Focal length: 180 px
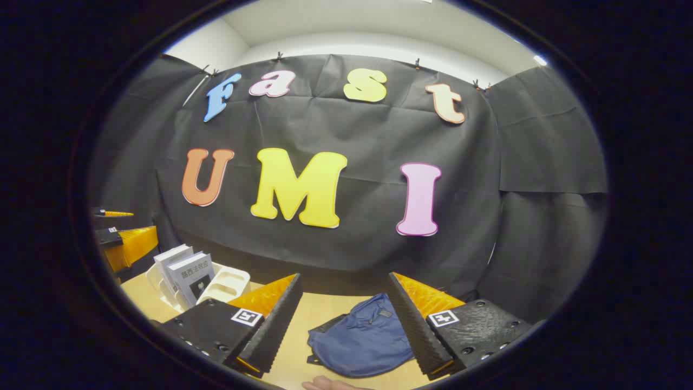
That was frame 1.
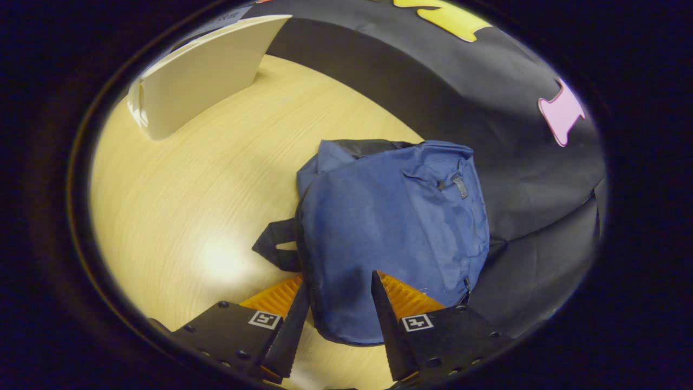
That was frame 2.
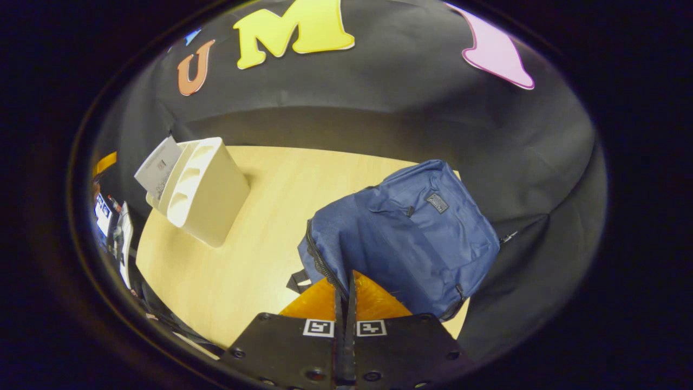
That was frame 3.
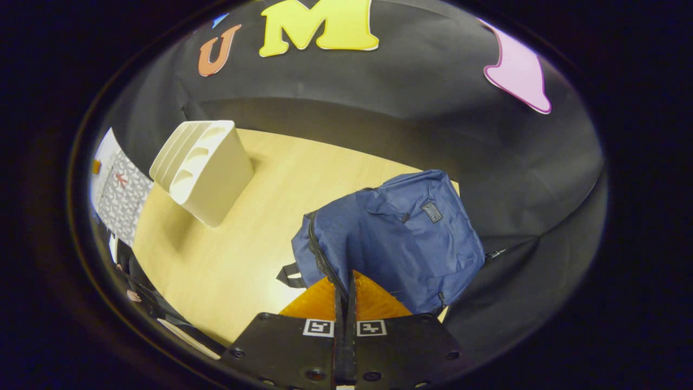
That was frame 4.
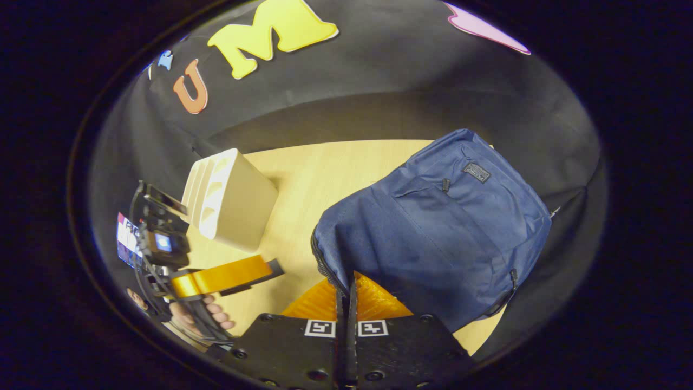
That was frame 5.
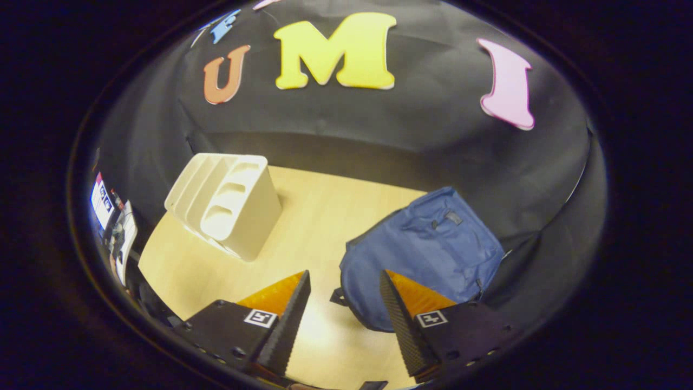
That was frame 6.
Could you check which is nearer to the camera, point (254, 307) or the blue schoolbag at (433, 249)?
point (254, 307)
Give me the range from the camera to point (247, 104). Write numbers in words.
forty-two centimetres
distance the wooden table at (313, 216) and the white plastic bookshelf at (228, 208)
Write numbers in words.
twenty-three centimetres
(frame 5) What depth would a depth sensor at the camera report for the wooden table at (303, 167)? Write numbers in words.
forty-seven centimetres
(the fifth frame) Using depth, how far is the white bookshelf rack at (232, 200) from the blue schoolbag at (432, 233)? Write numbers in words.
thirty-seven centimetres
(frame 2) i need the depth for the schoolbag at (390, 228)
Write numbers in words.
twenty centimetres
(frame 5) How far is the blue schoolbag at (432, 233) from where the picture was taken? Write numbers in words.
twenty centimetres
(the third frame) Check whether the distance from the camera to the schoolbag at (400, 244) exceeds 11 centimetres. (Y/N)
Y
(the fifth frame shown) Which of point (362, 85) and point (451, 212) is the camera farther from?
point (362, 85)
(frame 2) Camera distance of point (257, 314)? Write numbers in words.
six centimetres
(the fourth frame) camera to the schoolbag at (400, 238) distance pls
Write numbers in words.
thirty centimetres
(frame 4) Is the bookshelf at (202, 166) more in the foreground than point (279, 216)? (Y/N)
Y
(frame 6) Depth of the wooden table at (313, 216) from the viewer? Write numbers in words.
forty-seven centimetres
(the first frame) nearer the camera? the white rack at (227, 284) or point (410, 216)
the white rack at (227, 284)
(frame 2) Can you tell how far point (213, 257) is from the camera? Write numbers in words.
thirteen centimetres
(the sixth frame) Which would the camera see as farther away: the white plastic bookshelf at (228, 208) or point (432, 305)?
the white plastic bookshelf at (228, 208)
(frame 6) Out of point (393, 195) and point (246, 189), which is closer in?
point (246, 189)
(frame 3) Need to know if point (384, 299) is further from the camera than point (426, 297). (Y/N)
N
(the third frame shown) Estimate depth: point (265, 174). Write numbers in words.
forty-five centimetres
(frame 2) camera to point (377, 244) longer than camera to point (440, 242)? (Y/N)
N
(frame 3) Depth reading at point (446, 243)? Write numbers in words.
twenty-six centimetres
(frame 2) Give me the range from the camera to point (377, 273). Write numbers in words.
fourteen centimetres
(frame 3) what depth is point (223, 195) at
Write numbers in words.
thirty-two centimetres
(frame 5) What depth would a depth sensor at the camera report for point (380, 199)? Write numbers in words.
twenty-four centimetres
